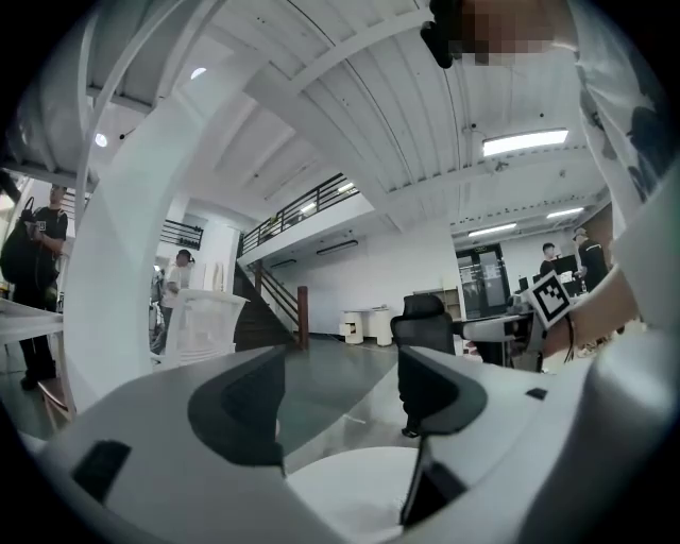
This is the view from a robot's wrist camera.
The scene depth at the surface at <334, 249> is 13.3 ft.
Measured from the camera, the surface at <254, 325> is 9.2 ft away.
Depth comparison of the surface at <423, 197> and the surface at <343, 279>: the farther is the surface at <343, 279>.
A string stretched from the surface at <254, 325> to the surface at <334, 249> would measure 8.3 ft.
In this photo, of the surface at <291, 266> and the surface at <436, 156>, the more distant one is the surface at <291, 266>.
The distance separating the surface at <423, 197> and the surface at <255, 150> is roughly 13.8 ft.
